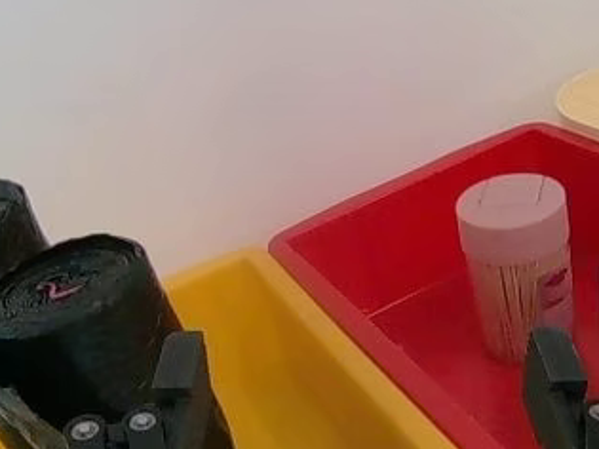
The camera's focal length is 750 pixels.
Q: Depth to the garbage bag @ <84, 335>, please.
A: approximately 180 mm
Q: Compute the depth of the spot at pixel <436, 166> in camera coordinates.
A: approximately 428 mm
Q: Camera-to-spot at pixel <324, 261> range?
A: approximately 408 mm
